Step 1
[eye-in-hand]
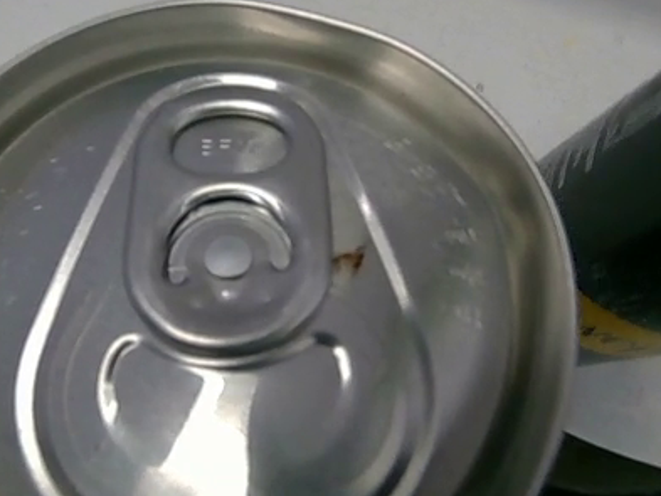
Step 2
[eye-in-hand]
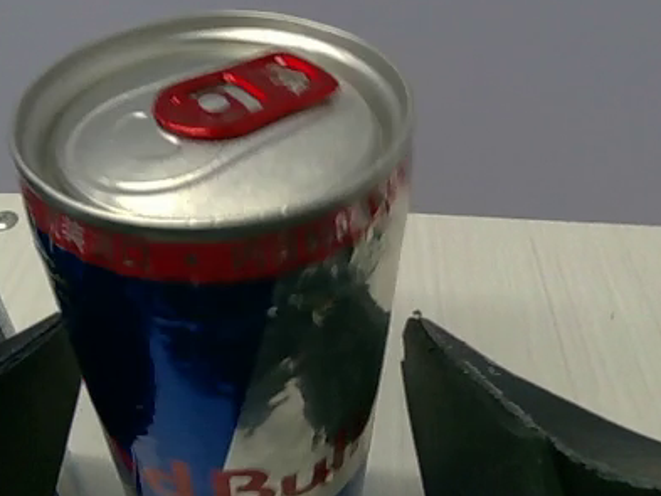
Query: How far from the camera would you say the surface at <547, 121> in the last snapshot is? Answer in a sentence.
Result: Seen from the camera, the surface at <547, 121> in the last snapshot lies at a depth of 41.7 cm.
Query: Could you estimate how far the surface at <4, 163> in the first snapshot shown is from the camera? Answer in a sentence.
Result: The surface at <4, 163> in the first snapshot shown is at a depth of 8.9 cm.
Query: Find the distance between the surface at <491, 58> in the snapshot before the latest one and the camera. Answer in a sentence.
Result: The surface at <491, 58> in the snapshot before the latest one has a depth from the camera of 25.7 cm.
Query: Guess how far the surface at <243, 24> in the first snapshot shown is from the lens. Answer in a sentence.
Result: By my estimate, the surface at <243, 24> in the first snapshot shown is 9.9 cm from the camera.
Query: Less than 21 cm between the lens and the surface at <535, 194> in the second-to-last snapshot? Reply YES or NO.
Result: YES
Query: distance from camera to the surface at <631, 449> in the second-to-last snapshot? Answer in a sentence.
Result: The distance between the camera and the surface at <631, 449> in the second-to-last snapshot comes out to 22.4 cm.
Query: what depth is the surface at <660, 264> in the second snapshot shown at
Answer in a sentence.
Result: From the lens, the surface at <660, 264> in the second snapshot shown is about 26.7 cm away.
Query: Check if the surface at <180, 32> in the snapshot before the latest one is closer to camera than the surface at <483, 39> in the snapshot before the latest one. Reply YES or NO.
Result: YES
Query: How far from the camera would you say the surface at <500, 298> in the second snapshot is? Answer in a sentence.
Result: The depth of the surface at <500, 298> in the second snapshot is 24.9 cm.
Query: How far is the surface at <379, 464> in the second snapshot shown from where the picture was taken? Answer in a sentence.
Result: The surface at <379, 464> in the second snapshot shown has a depth from the camera of 19.6 cm.
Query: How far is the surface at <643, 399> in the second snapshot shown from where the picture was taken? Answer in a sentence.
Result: The z-distance from the camera to the surface at <643, 399> in the second snapshot shown is 21.9 cm.
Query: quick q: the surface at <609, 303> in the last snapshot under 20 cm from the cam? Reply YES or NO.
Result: NO
